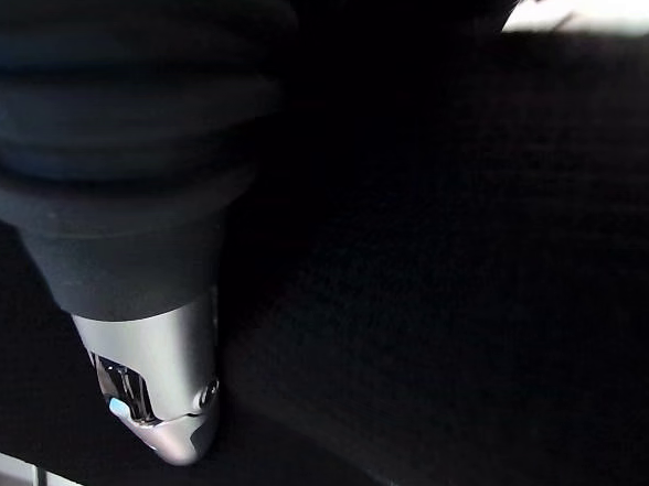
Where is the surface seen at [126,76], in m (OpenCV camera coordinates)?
(-0.041, -0.035, 0.073)

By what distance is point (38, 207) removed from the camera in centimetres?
7.6

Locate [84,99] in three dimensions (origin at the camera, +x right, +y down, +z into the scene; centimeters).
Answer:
(-5.1, -3.0, 7.3)

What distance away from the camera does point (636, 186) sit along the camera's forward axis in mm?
94

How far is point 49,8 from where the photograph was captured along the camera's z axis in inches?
2.94

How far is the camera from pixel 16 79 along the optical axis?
72 millimetres

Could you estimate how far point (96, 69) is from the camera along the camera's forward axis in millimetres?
71

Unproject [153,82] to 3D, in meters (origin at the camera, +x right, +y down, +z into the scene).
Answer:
(-0.036, -0.034, 0.074)

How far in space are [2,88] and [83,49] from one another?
21 millimetres

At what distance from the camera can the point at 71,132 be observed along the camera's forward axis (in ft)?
0.250

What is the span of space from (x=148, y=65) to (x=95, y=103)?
14 millimetres

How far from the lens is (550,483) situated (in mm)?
93

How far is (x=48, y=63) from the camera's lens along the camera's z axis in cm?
6.9

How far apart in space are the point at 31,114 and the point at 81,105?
1.2 centimetres

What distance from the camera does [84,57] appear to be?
0.226ft

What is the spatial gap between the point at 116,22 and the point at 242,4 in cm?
3.0

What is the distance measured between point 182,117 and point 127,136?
0.046 feet
